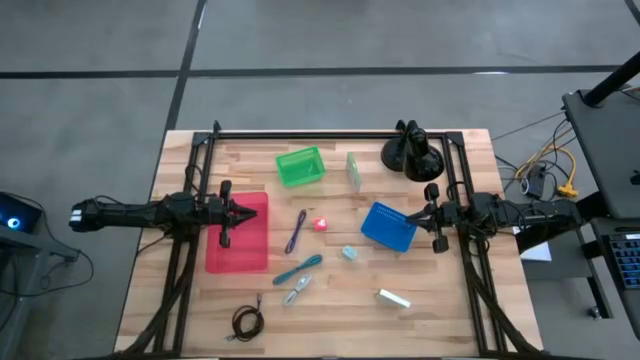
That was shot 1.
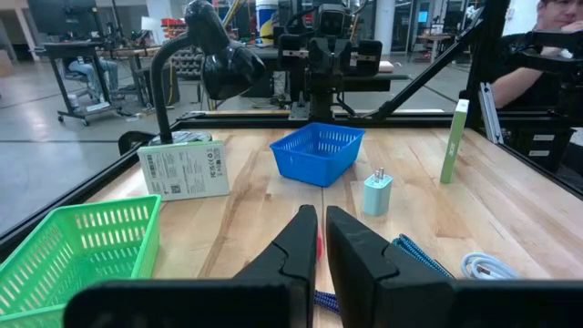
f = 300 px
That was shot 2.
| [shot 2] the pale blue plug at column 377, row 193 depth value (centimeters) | 38.5 |
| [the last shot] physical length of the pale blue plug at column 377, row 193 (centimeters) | 6.7 |
